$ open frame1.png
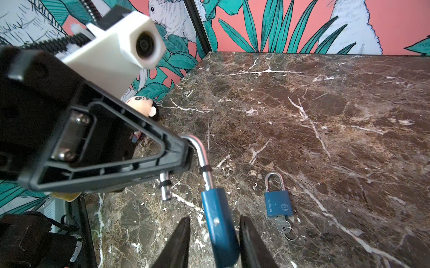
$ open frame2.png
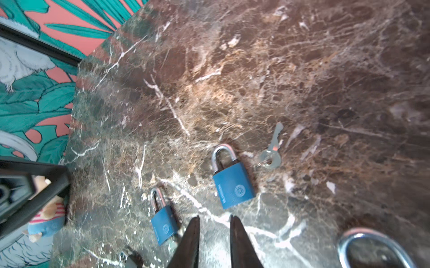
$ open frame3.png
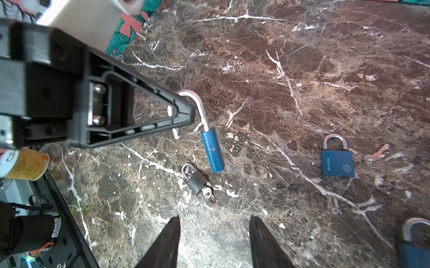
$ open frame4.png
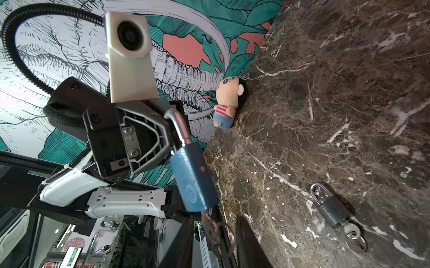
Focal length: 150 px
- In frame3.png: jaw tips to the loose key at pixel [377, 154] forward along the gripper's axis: 12.1 centimeters
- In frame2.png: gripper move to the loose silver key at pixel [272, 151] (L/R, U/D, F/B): right: 5.9 centimeters, up: 1.2 centimeters and forward: 6.4 centimeters
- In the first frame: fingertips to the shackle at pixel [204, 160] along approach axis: 1.4 centimeters
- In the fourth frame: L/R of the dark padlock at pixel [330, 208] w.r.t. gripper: right
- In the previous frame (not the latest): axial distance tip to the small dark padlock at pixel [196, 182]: 14.8 centimeters
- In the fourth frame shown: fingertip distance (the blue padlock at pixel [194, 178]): 3.1 centimeters
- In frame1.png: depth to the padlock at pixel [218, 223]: 8.0 centimeters
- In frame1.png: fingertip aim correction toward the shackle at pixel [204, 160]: left: 0.4 centimeters and up: 3.6 centimeters
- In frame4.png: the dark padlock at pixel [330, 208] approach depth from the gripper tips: 8.4 centimeters
